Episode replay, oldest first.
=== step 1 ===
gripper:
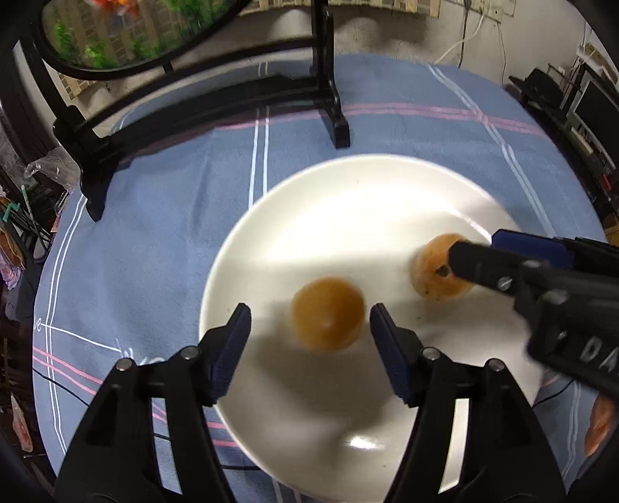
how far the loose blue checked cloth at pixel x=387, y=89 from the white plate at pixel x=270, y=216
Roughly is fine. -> Roughly 27 cm.
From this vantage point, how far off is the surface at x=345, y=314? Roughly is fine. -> Roughly 12 cm.
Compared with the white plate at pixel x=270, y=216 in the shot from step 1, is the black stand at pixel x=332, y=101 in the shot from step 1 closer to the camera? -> No.
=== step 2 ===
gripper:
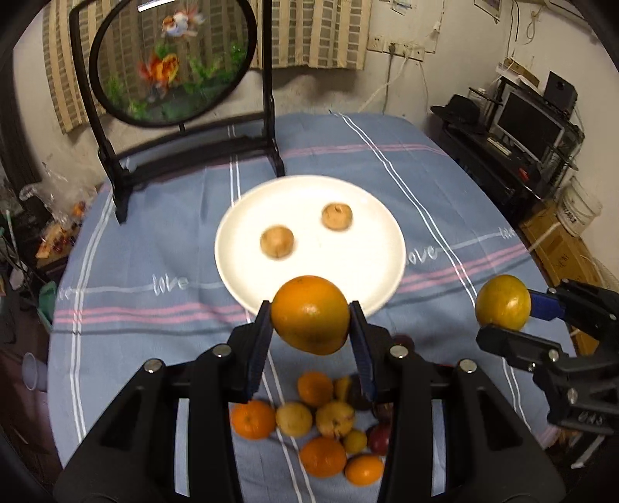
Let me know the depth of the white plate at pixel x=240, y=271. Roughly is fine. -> Roughly 29 cm.
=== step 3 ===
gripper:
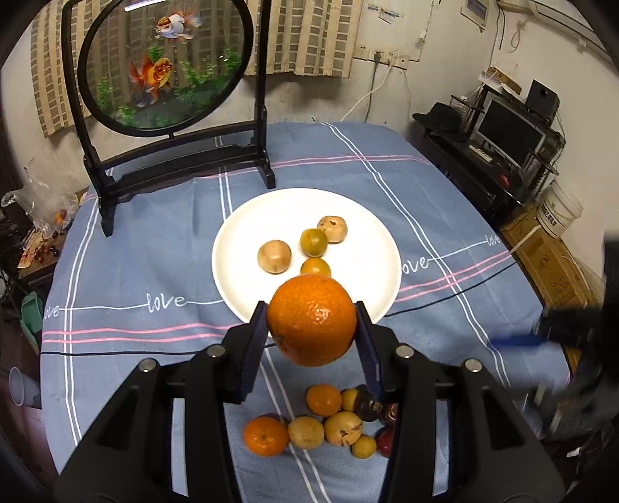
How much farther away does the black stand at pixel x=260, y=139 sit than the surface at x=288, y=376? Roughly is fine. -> Roughly 18 cm.
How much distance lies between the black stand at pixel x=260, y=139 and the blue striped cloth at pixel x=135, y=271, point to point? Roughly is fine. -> Roughly 32 cm.
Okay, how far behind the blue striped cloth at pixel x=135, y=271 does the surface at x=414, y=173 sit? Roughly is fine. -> Roughly 22 cm.
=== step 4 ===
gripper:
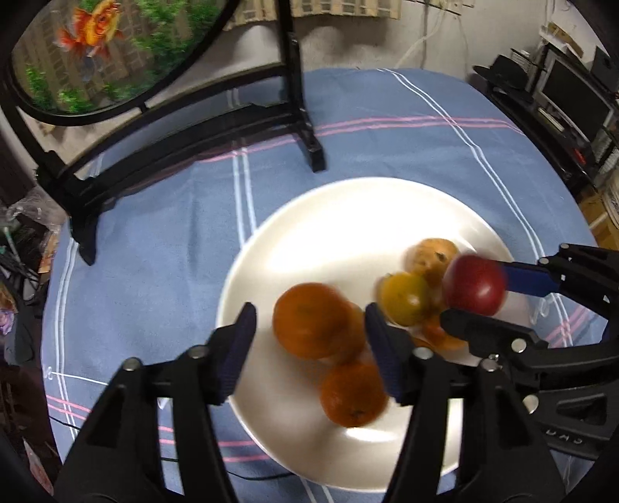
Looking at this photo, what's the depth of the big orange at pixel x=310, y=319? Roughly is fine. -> Roughly 11 cm.
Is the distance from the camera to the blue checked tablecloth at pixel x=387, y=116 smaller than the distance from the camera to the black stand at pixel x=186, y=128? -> No.
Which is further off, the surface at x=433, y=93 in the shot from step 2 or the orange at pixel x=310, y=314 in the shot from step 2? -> The surface at x=433, y=93 in the shot from step 2.
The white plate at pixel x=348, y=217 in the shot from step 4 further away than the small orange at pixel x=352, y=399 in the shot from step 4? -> Yes.
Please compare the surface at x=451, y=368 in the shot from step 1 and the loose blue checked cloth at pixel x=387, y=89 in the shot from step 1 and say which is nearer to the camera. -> The surface at x=451, y=368 in the shot from step 1.
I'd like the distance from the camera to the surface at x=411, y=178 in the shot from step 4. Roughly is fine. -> Roughly 24 cm.
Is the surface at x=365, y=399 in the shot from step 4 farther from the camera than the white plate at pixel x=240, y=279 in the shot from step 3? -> No.
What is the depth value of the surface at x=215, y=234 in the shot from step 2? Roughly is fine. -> Roughly 34 cm.
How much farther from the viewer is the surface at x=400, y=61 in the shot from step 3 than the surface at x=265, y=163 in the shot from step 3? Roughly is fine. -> Roughly 46 cm.
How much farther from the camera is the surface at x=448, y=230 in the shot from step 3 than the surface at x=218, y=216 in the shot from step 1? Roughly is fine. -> 20 cm.
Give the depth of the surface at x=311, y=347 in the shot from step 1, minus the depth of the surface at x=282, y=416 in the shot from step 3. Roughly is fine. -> -7 cm.
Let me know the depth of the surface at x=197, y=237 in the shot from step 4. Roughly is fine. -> Roughly 22 cm.
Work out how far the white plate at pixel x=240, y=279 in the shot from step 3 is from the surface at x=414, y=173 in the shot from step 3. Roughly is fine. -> Roughly 45 cm.
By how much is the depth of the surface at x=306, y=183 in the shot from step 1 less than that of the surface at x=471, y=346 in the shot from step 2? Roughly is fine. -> 7 cm.
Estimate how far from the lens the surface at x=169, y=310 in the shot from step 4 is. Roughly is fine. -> Roughly 19 cm.
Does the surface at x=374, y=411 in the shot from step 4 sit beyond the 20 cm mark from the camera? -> No.
